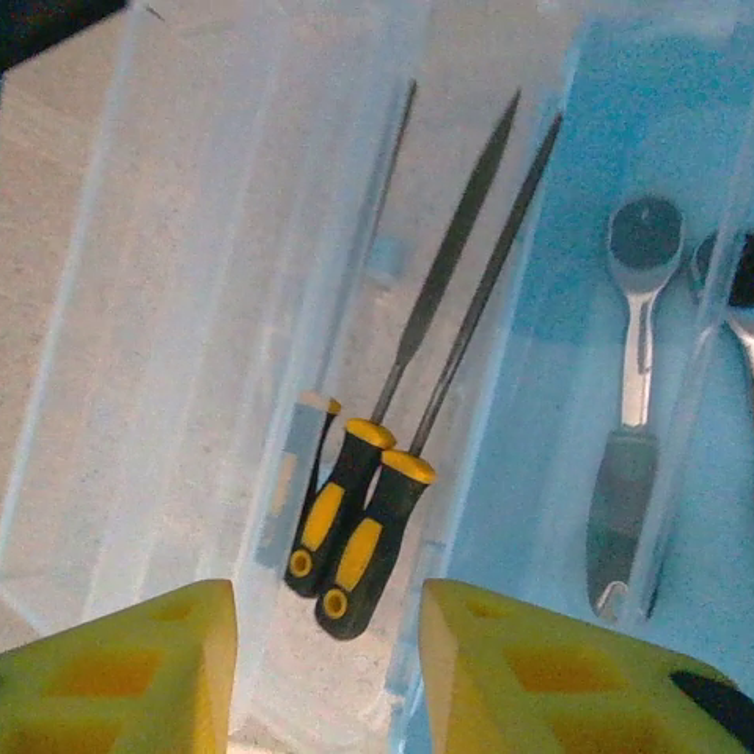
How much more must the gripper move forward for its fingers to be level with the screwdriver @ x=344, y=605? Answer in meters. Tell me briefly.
Around 0.071 m forward.
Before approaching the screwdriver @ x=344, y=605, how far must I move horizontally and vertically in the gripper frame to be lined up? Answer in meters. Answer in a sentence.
Go 0.006 m to the right and 0.073 m down.
